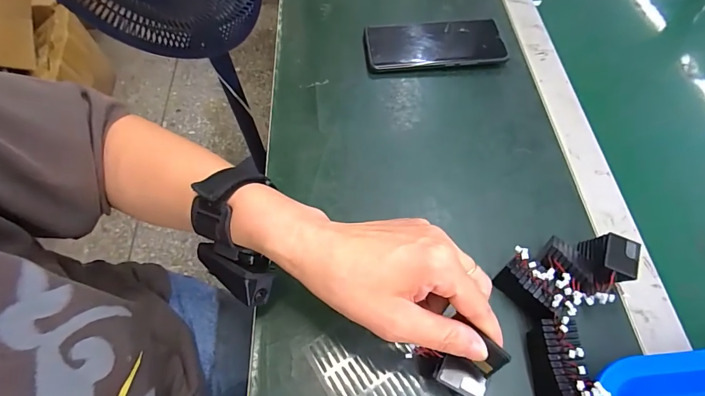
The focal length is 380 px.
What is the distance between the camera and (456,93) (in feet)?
1.389

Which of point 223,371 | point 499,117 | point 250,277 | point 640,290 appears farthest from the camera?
point 223,371

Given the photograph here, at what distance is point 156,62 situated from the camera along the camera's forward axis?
1.394 metres

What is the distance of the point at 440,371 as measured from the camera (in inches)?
10.13

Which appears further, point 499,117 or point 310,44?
point 310,44

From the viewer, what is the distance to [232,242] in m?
0.266

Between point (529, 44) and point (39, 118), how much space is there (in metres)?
0.488

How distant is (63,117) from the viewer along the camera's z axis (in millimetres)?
269

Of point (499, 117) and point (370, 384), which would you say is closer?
point (370, 384)

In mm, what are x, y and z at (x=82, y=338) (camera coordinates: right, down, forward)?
(-181, 95, 262)

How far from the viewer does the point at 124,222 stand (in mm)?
1130

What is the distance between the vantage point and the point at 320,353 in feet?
0.955

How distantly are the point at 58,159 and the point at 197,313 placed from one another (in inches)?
10.28

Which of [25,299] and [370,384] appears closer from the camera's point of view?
[25,299]

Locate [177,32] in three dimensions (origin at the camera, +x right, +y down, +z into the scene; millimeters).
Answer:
(-271, -258, 604)

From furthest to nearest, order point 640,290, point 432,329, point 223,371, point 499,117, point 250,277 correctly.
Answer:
1. point 223,371
2. point 499,117
3. point 640,290
4. point 250,277
5. point 432,329

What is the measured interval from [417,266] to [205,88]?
1.397 meters

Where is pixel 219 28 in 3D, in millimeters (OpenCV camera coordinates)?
(-203, -261, 595)

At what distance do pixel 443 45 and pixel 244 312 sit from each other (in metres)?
0.406

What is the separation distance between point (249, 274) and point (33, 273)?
0.122 metres

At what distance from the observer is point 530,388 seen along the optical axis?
0.279 meters

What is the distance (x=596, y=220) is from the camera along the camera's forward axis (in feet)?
1.126

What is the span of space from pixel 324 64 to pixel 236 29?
23.5 centimetres
